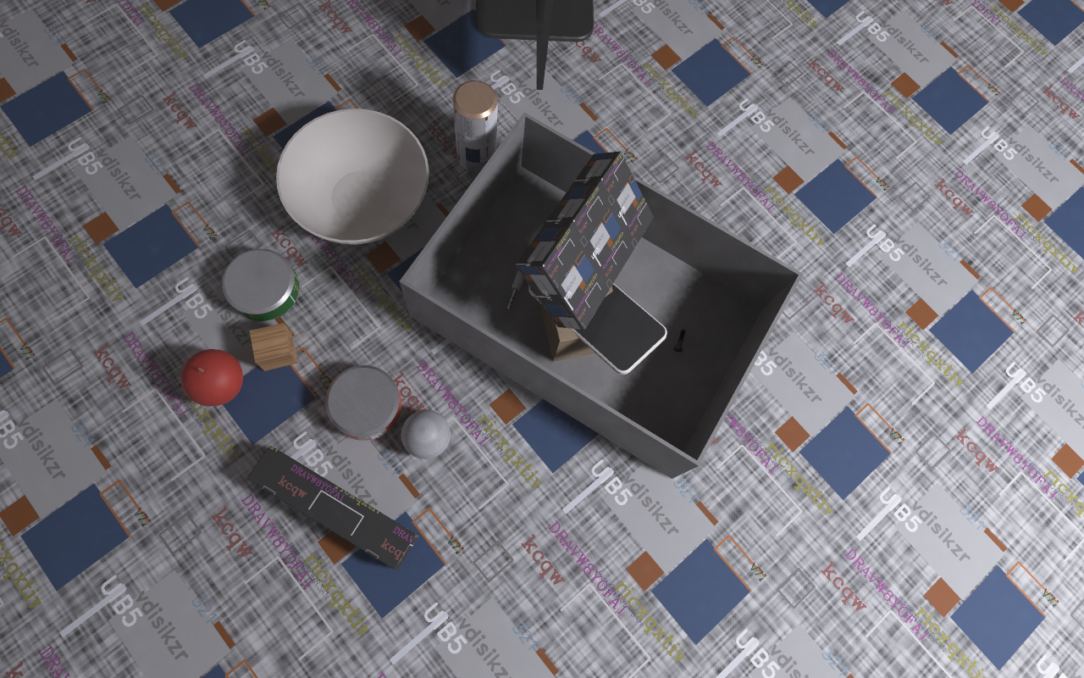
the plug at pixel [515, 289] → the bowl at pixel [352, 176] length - 26.6 centimeters
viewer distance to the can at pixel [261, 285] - 90.1 centimeters
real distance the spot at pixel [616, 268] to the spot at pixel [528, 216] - 19.6 centimeters
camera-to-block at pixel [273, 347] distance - 87.5 centimeters
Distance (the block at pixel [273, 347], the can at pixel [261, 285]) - 8.2 centimeters
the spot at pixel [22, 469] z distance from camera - 85.3 centimeters
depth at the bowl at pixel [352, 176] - 98.5 centimeters
